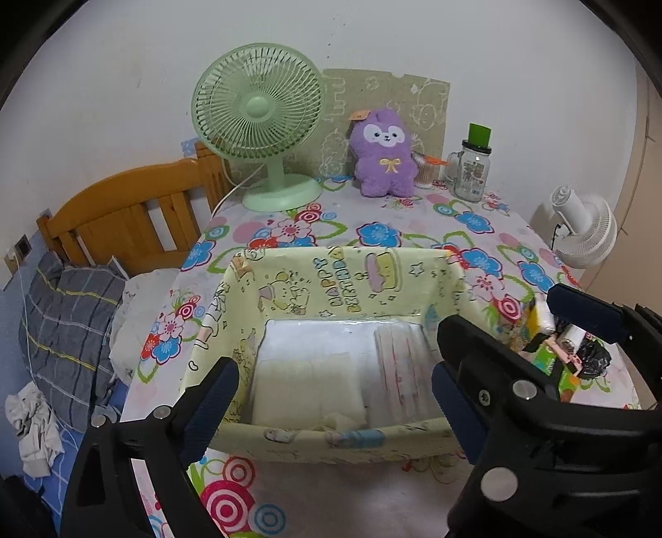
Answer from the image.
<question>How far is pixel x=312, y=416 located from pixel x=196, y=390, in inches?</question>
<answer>5 in</answer>
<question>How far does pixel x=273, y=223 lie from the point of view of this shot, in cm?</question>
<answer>44 cm</answer>
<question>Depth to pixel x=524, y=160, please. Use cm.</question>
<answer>56 cm</answer>
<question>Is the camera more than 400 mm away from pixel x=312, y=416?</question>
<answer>no</answer>
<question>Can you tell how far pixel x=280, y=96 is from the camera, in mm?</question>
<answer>296 mm</answer>
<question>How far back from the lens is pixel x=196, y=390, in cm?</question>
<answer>8 cm</answer>
